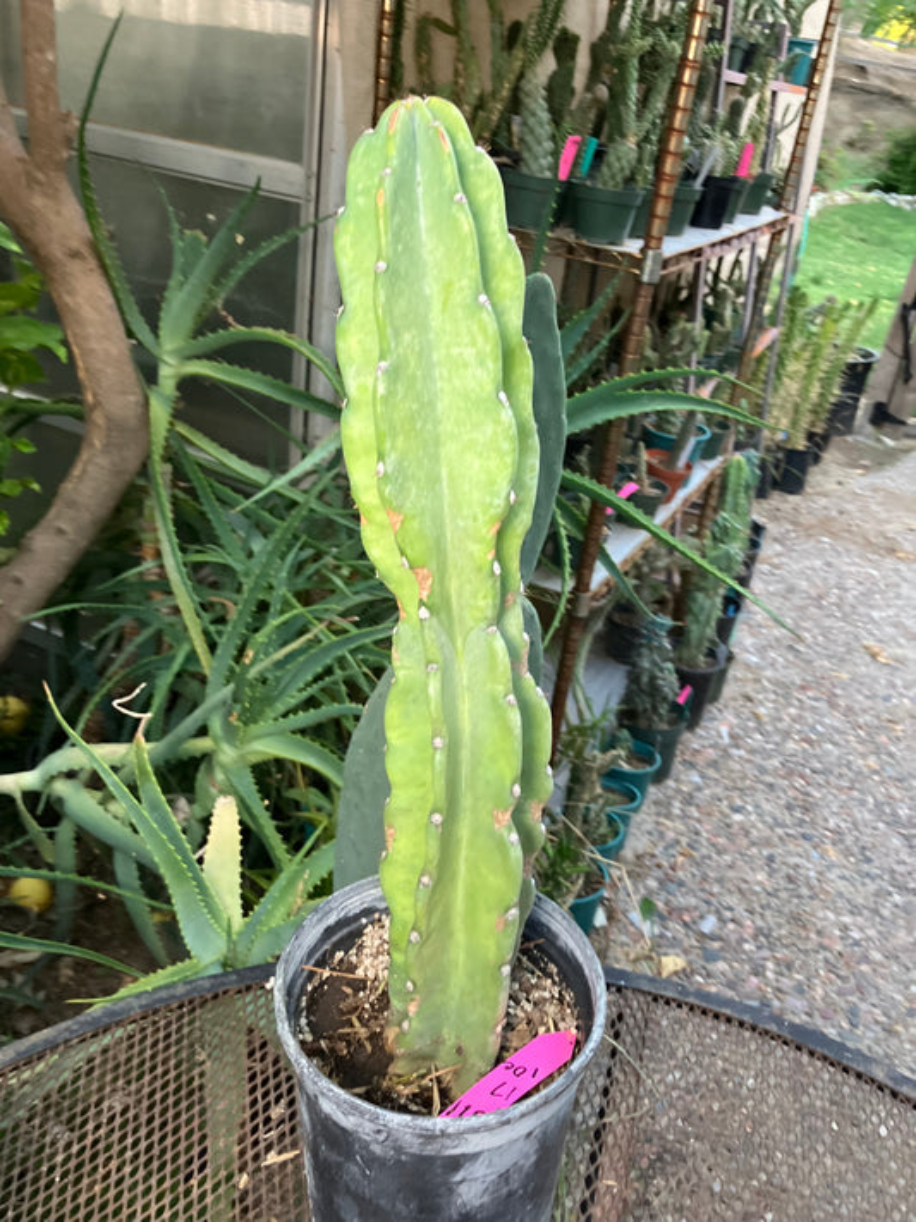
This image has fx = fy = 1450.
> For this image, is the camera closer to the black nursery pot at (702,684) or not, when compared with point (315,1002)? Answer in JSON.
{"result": false}
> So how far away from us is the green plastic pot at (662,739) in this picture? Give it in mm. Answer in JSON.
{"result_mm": 1980}
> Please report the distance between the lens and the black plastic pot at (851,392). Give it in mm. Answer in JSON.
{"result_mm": 3561}
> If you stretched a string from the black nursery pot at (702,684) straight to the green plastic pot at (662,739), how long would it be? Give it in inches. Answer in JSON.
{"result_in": 6.7}
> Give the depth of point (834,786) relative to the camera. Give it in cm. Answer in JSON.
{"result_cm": 206.6}
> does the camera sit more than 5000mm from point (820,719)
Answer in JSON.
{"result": false}
